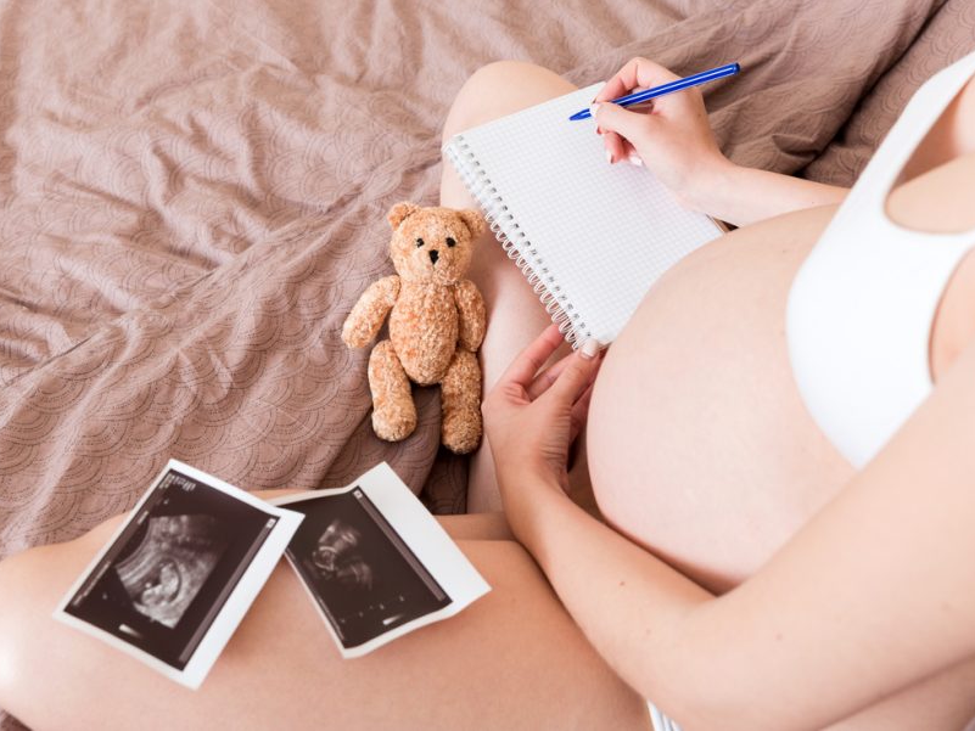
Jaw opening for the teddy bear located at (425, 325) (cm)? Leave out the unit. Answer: 10.9
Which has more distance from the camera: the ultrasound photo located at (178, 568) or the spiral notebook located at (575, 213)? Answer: spiral notebook
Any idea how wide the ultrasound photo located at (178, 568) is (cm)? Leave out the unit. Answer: 9.3
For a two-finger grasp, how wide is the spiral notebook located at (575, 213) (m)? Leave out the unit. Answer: 0.121
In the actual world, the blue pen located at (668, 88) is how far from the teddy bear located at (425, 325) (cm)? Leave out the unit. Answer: 26.9
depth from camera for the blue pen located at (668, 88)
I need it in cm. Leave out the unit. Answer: 109.2
